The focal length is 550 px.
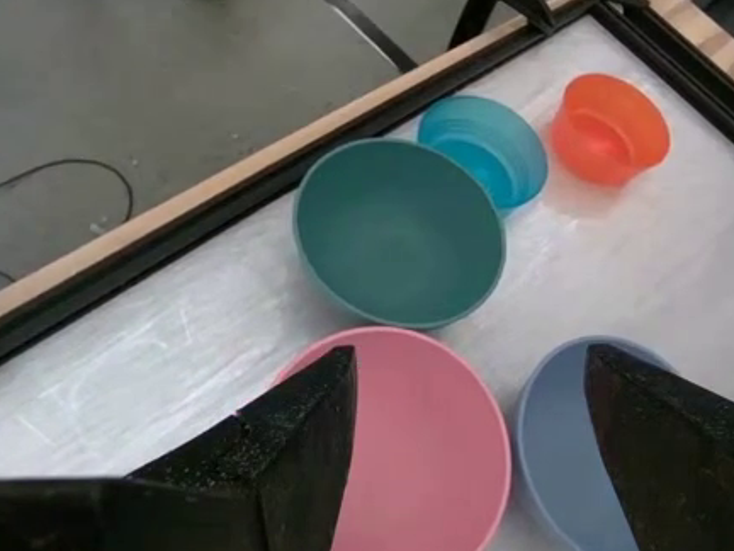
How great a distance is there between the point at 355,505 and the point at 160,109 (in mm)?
1210

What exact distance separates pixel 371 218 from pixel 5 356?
0.850ft

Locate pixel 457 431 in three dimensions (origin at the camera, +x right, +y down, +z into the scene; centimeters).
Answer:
(6.0, 10.1, 35.5)

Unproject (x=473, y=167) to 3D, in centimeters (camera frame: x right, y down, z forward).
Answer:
(9.9, -10.0, 50.4)

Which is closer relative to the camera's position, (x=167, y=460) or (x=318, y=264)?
(x=167, y=460)

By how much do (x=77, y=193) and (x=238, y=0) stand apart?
2.445ft

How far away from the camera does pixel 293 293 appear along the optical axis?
428mm

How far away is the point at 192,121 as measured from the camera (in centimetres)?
133.6

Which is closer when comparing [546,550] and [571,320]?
[546,550]

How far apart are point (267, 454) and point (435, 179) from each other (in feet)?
1.243

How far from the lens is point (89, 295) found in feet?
1.282

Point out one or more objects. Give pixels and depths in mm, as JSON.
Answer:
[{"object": "pink bowl", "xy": [417, 439], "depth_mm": 369}]

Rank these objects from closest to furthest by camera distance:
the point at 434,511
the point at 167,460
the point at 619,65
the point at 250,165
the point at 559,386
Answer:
1. the point at 167,460
2. the point at 434,511
3. the point at 559,386
4. the point at 250,165
5. the point at 619,65

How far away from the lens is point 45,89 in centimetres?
128.5

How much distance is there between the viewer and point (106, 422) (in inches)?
14.34

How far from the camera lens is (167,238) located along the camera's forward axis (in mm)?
419

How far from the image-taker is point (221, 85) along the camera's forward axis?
140.7cm

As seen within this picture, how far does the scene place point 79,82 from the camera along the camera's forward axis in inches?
51.76
